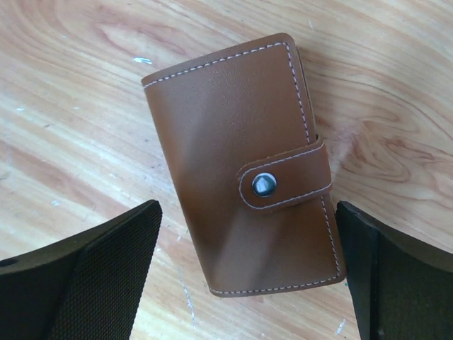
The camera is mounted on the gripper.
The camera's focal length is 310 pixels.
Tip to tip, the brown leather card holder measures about 104 millimetres.
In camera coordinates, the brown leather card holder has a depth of 119 millimetres.
